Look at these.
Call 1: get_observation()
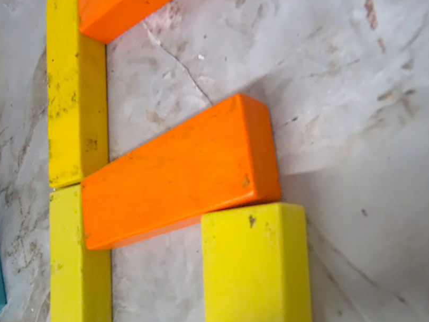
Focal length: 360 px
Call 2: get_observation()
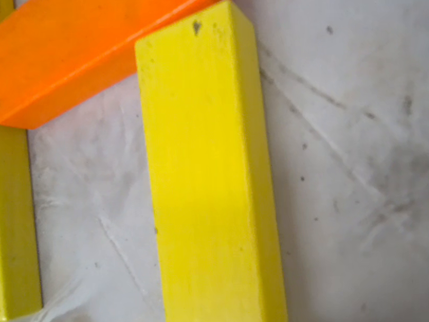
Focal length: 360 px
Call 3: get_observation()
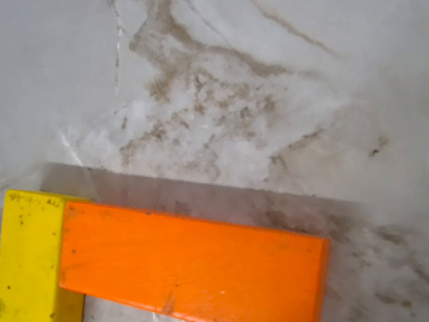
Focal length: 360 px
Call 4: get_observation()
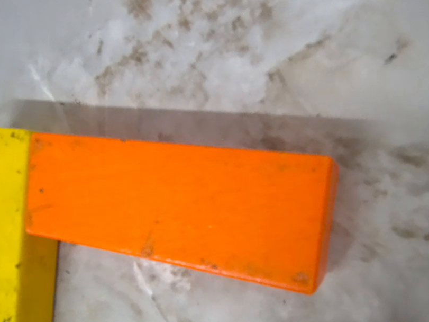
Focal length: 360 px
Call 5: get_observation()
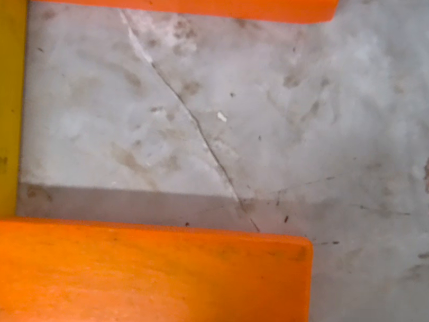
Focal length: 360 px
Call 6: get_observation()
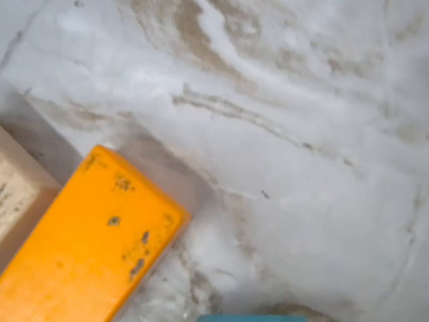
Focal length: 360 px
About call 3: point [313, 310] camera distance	8.7 cm
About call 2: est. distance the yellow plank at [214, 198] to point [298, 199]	2.2 cm
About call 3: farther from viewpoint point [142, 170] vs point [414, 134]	point [142, 170]
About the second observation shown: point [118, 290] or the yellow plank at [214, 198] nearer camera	the yellow plank at [214, 198]
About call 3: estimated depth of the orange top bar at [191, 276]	10.3 cm
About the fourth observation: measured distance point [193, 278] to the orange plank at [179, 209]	2.4 cm
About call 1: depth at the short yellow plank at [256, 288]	8.9 cm
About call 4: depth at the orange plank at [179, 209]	9.0 cm
